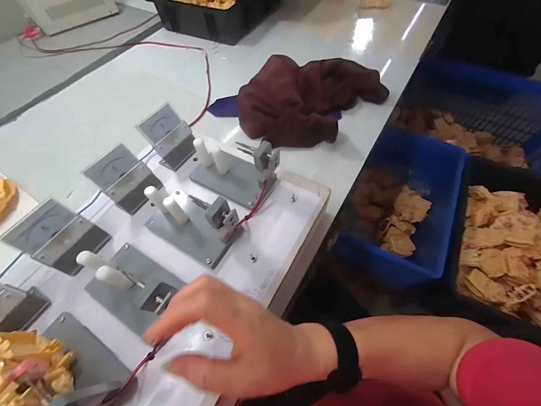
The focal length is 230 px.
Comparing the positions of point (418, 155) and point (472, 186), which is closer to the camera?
point (472, 186)

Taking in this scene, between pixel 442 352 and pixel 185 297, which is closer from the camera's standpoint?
pixel 185 297

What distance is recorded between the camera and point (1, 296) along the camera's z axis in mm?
241

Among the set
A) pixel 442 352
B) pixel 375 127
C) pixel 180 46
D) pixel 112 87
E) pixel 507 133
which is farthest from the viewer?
pixel 507 133

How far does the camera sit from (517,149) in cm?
126.3

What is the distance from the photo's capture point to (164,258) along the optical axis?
30.6cm

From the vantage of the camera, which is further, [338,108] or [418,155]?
[418,155]

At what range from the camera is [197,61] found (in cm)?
65.8

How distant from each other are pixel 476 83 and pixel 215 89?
1476mm

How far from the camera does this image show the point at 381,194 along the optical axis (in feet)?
3.23

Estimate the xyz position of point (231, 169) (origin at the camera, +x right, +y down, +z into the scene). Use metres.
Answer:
(-0.061, -0.053, 0.363)

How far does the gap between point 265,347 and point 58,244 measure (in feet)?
0.88

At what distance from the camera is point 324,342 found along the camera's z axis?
0.729ft

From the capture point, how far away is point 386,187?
1.03 meters

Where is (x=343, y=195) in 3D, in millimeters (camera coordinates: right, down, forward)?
(133, -13, 424)

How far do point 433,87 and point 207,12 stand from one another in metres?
1.36

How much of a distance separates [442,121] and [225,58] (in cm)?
130.0

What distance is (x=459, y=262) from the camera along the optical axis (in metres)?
0.71

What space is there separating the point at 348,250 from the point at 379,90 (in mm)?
596

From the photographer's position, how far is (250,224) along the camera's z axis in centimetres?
32.7

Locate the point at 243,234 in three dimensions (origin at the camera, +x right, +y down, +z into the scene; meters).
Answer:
(-0.036, 0.044, 0.319)

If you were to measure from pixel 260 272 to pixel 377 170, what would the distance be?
92.3 centimetres

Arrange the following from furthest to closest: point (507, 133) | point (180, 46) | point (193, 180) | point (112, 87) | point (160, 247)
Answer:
point (507, 133) → point (180, 46) → point (112, 87) → point (193, 180) → point (160, 247)
